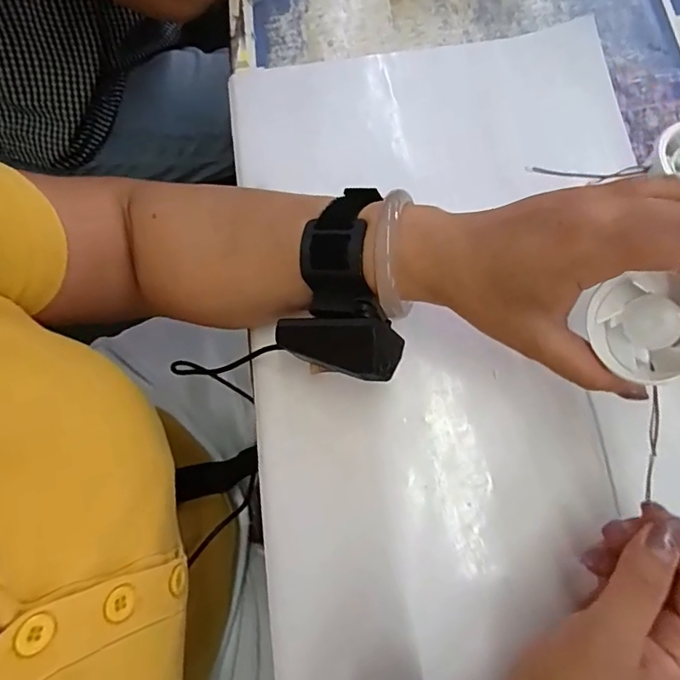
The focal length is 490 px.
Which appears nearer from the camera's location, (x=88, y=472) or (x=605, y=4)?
(x=88, y=472)

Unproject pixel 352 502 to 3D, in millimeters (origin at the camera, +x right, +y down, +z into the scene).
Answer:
(10, 96, 311)

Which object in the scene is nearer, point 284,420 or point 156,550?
point 156,550

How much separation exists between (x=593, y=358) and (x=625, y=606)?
10.4 cm

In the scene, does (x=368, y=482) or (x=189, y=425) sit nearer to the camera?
(x=368, y=482)

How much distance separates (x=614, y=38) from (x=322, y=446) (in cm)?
38.1

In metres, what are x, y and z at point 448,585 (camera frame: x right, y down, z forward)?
(0.064, 0.139, 0.294)

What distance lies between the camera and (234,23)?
39.5cm

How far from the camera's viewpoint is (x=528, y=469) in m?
0.299

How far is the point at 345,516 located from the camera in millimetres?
310

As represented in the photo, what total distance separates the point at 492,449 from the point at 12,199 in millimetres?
289

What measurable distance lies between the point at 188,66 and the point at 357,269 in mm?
490

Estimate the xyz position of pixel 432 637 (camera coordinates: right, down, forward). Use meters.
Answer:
(0.054, 0.164, 0.289)

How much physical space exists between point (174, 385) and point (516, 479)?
0.972 ft

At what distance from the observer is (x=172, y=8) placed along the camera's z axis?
15.33 inches

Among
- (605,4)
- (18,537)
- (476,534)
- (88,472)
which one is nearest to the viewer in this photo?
(18,537)

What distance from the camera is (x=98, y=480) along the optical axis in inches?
9.39

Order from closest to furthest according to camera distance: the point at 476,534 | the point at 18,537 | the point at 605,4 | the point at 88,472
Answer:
the point at 18,537, the point at 88,472, the point at 476,534, the point at 605,4

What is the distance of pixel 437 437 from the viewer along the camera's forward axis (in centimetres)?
31.1

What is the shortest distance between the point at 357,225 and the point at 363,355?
0.222 feet

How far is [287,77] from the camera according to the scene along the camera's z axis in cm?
38.0

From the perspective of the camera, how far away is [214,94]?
1.887 ft

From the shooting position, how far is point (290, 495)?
31.5 cm
